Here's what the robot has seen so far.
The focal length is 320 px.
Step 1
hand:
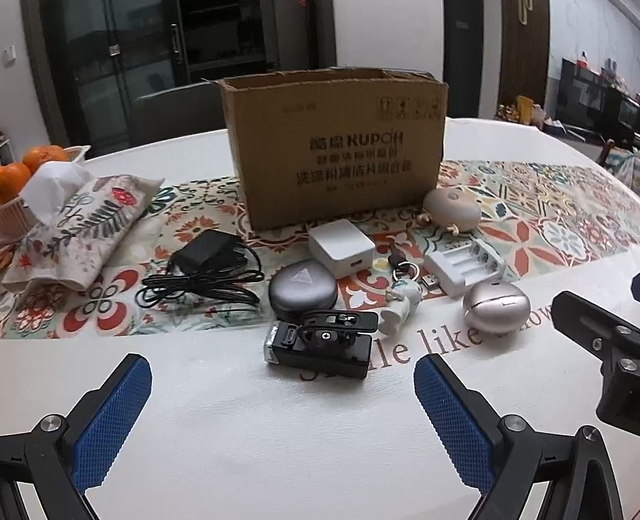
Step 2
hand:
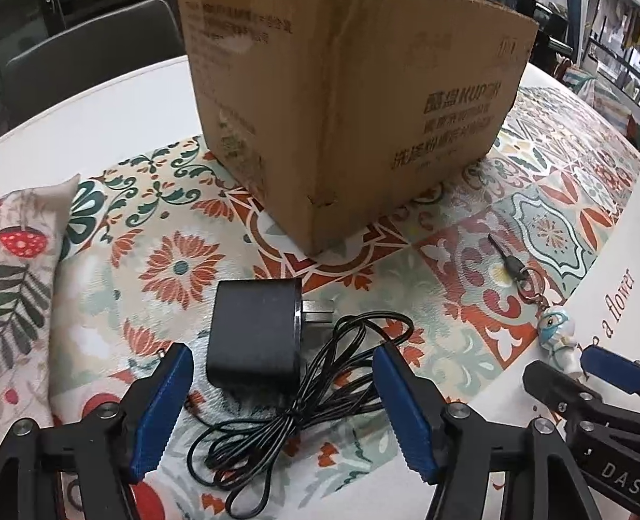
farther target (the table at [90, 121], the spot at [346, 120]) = the table at [90, 121]
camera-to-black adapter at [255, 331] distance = 13.2 cm
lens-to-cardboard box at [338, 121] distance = 11.9 cm
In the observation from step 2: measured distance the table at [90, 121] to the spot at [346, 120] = 35.8 cm
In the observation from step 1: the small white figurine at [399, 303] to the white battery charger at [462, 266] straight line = 10.2 cm
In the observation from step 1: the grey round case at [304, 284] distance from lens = 23.7 cm
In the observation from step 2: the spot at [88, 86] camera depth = 38.9 cm
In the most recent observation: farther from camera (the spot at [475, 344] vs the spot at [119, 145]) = the spot at [119, 145]
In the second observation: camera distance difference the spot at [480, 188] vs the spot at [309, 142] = 12.1 cm
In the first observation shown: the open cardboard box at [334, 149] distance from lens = 29.6 cm
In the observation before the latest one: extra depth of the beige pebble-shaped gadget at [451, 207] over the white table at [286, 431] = 14.6 cm
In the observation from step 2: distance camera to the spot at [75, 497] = 9.1 cm
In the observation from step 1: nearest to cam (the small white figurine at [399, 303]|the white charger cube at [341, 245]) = the small white figurine
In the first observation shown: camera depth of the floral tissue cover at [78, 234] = 25.4 cm
